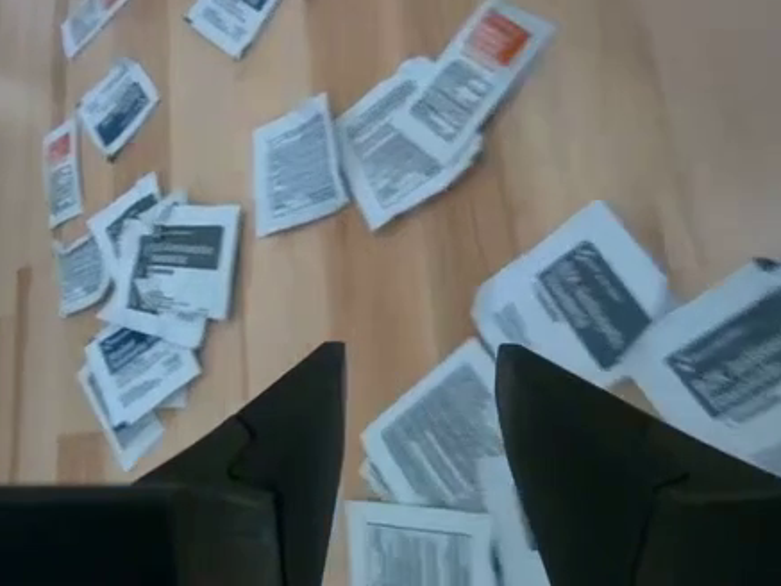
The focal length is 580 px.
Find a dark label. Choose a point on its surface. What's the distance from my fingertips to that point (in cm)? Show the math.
Where the fingertips would meet: pixel (422, 365), depth ≈ 10.9 cm
Dark label: pixel (772, 338), depth ≈ 15.4 cm
Ahead = object depth - fingertip depth = 15.4 - 10.9 = 4.5 cm
Right of the fingertips ≈ 9.8 cm
Down from the fingertips ≈ 0.1 cm
Total distance = √(ahead² + right² + down²) = √(4.5² + 9.8² + 0.1²) = 10.8 cm
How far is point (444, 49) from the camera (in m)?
0.224
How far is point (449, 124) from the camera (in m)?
0.213
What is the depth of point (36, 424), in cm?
31.3
